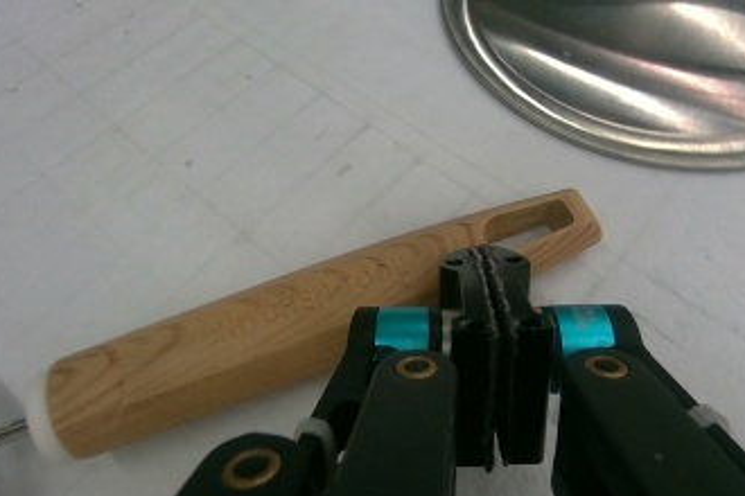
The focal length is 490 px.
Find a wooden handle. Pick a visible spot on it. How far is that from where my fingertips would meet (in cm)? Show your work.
Where the fingertips would meet: pixel (467, 298), depth ~ 11.2 cm
Wooden handle: pixel (292, 323), depth ~ 9.2 cm
Ahead = object depth - fingertip depth = 9.2 - 11.2 = -2.0 cm
Right of the fingertips ~ -3.4 cm
Down from the fingertips ~ 0.4 cm
Total distance = sqrt(ahead**2 + right**2 + down**2) = sqrt((-2.0)**2 + (-3.4)**2 + 0.4**2) = 4.0 cm
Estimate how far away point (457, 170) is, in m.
0.133
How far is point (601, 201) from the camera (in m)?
0.127
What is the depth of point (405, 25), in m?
0.159
